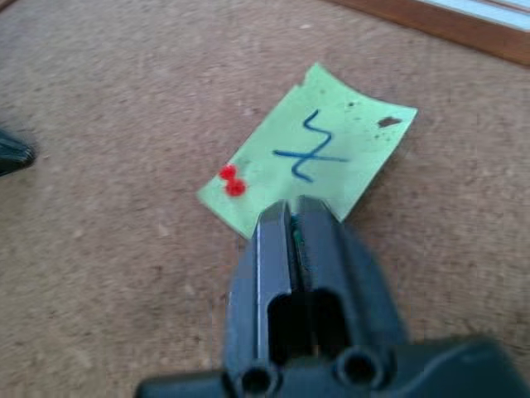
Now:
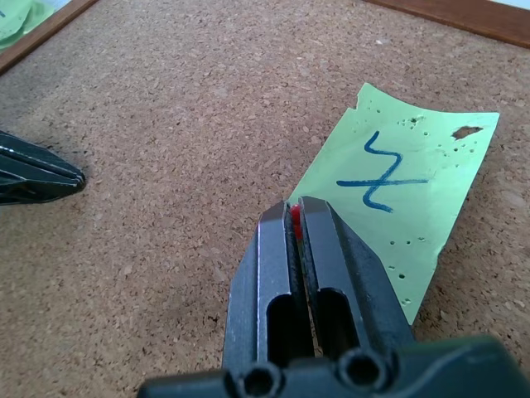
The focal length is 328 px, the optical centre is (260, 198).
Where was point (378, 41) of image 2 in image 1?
[303, 26]
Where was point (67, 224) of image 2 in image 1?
[17, 197]
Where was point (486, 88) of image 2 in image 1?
[390, 65]
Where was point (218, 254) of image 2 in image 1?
[162, 213]
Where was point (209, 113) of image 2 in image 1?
[153, 91]
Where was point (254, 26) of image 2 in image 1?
[194, 11]
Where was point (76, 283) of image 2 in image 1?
[29, 248]
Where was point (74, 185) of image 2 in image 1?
[23, 158]
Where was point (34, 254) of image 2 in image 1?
out of view
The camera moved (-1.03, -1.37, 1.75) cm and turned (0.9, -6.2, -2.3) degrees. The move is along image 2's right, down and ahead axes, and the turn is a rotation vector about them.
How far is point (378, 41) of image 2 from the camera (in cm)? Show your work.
In image 1: (303, 26)
Lens distortion: small
Without the rotation = (303, 26) rotated by (-0.9, 6.2, 2.3) degrees = (346, 32)
Disparity in x = 346 − 378 = -32 px
Pixels from centre = 346 − 260 = 86 px
Depth = (focal length × move right − pixels from centre × move ahead) / disparity = (328 × (-1.03) − 86 × 1.75) / (-32) = (-337.84 − 150.5) / (-32) = -488.34 / (-32) = 15.3 cm
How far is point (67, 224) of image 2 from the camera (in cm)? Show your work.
In image 1: (17, 197)
Lens distortion: small
Without the rotation = (17, 197) rotated by (-0.9, 6.2, 2.3) degrees = (68, 194)
Disparity in y = 194 − 224 = -30 px
Pixels from centre = 194 − 198 = -4 px
Depth = (focal length × move down − pixels from centre × move ahead) / disparity = (328 × (-1.37) − (-4) × 1.75) / (-30) = (-449.36 − (-7)) / (-30) = -442.36 / (-30) = 14.7 cm
